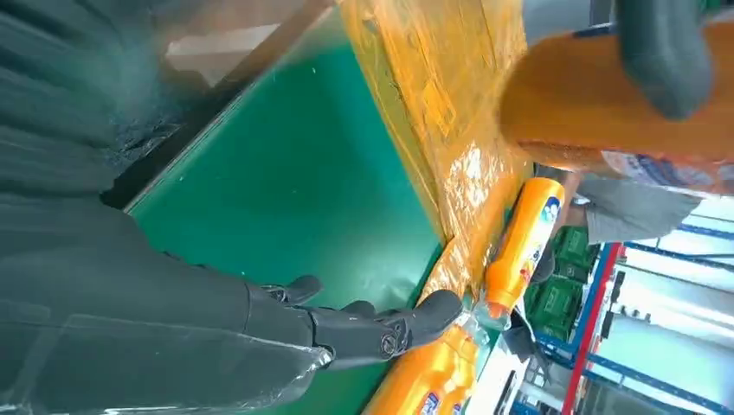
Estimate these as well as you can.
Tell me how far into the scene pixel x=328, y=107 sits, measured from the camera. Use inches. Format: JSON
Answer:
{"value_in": 11.1}
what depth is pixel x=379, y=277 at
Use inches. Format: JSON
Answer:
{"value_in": 15.8}
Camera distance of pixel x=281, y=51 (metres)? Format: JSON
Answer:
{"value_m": 0.244}
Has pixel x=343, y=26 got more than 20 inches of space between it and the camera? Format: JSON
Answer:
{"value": false}
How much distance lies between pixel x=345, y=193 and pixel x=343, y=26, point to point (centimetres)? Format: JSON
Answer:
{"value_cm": 13.0}
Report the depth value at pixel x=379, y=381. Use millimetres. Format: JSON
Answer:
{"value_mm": 451}
